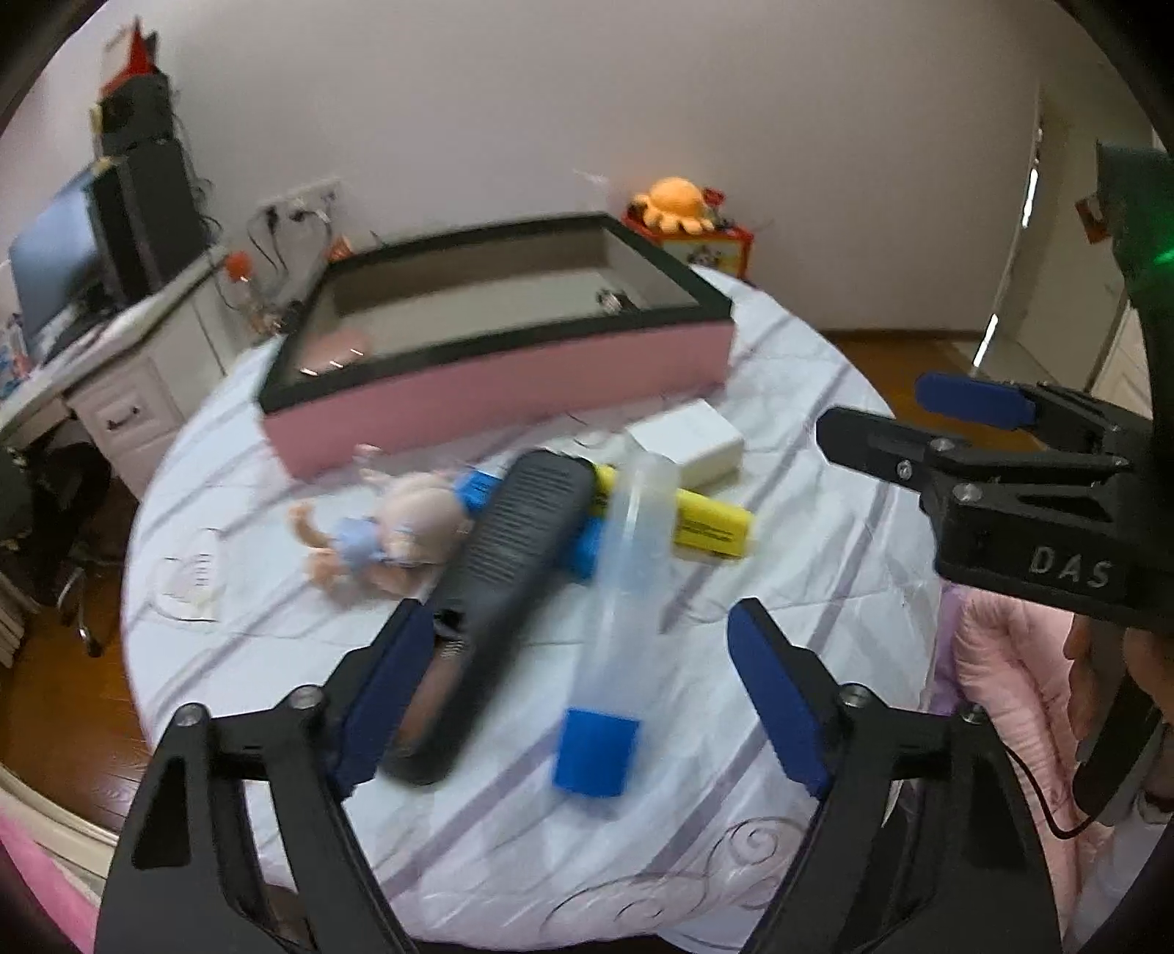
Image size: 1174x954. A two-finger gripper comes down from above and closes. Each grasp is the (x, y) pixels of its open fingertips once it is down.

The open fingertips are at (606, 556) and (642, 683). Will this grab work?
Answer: No

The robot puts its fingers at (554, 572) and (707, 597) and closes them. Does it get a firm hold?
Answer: Yes

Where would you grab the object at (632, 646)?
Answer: [[559, 616], [686, 636]]

